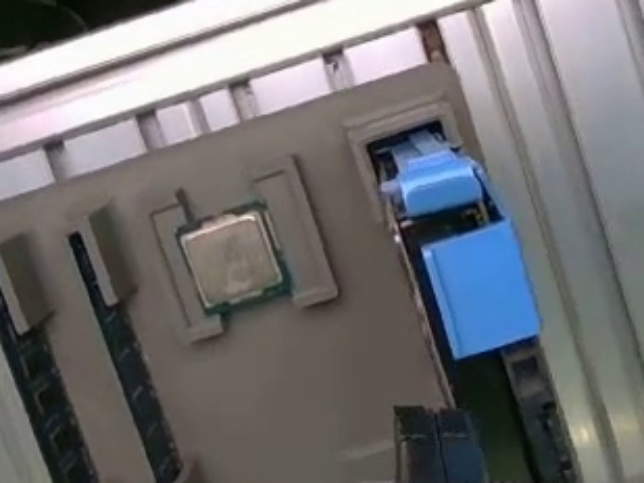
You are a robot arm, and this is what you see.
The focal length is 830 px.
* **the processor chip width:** 0.034 m
